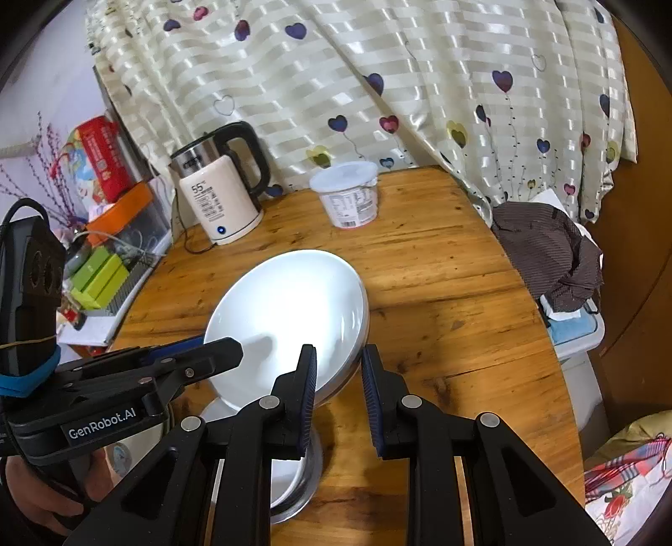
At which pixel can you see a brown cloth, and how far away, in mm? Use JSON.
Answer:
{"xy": [550, 256], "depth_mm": 454}

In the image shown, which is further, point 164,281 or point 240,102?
point 164,281

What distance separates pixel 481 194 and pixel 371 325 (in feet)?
1.552

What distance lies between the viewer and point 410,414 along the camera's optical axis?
71mm

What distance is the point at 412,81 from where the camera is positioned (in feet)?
1.234

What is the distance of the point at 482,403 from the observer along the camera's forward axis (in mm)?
192

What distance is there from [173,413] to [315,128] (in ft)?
2.126

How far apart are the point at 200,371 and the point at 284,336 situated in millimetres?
69

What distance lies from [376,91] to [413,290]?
1.430 feet

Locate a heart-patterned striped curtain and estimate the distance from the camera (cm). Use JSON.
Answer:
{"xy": [378, 84], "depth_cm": 41.1}

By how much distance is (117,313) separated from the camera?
1.658 feet

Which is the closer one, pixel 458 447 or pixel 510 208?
pixel 458 447

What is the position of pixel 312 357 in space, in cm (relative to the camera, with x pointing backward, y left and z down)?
(-10.7, 1.0, 3.0)

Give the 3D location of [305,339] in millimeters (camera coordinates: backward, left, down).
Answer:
(-174, 20, 37)

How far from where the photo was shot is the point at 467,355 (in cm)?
23.0

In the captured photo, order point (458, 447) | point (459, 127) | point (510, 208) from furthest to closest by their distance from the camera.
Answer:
point (510, 208)
point (459, 127)
point (458, 447)

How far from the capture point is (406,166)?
61.2 centimetres

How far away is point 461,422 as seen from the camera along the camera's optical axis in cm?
6.7

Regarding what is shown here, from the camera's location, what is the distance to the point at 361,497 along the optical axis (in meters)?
0.165
